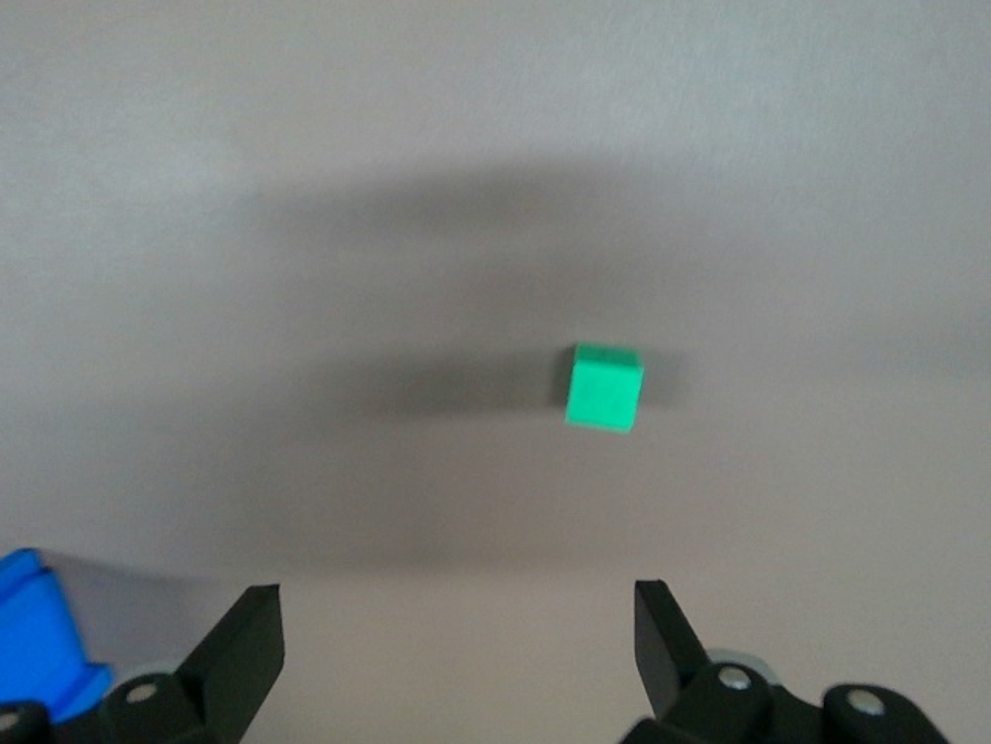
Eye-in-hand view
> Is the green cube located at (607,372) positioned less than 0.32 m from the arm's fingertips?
yep
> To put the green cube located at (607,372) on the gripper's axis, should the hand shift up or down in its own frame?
up
